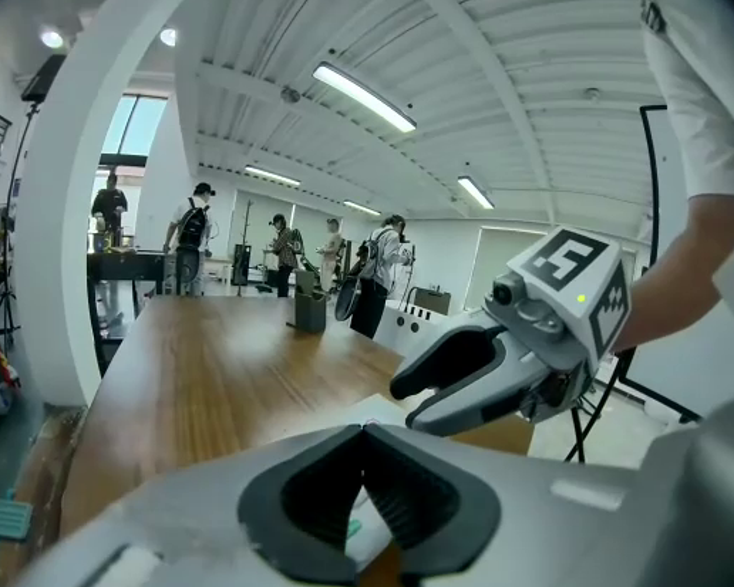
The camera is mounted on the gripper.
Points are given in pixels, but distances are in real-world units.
Question: Length of the straight line joining pixel (406, 445) and pixel (302, 370)? Use a full sentence.
Answer: The straight-line distance between pixel (406, 445) and pixel (302, 370) is 33.0cm.

Question: Please give distance of pixel (463, 192) from pixel (270, 329). Use a full sentence.
Answer: Measured in 3D, the distance from pixel (463, 192) to pixel (270, 329) is 443.6cm.

Question: Which is closer: pixel (270, 157), pixel (406, 445)? Use a full sentence.
Answer: Depth-wise, of pixel (270, 157) and pixel (406, 445), the nearer is pixel (406, 445).

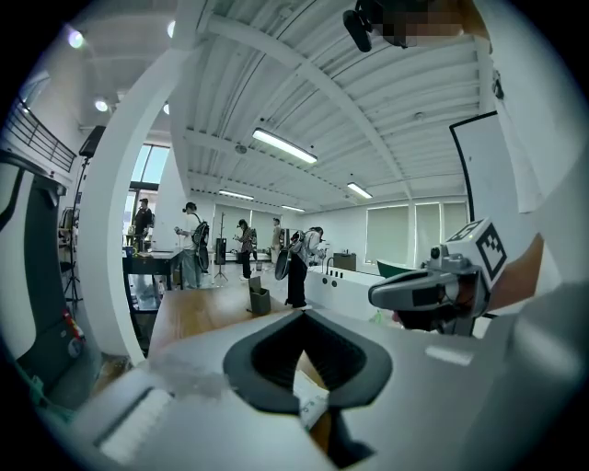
Question: Length of the straight line joining pixel (261, 195) and pixel (306, 120)? Use a full sentence.
Answer: The straight-line distance between pixel (261, 195) and pixel (306, 120) is 340.3cm.

Question: Please give distance of pixel (251, 113) from pixel (236, 296). Use a full sentence.
Answer: Measured in 3D, the distance from pixel (251, 113) to pixel (236, 296) is 239.5cm.

Question: Which is closer: pixel (306, 120), pixel (261, 195)? Use a full sentence.
Answer: Depth-wise, of pixel (306, 120) and pixel (261, 195), the nearer is pixel (306, 120).

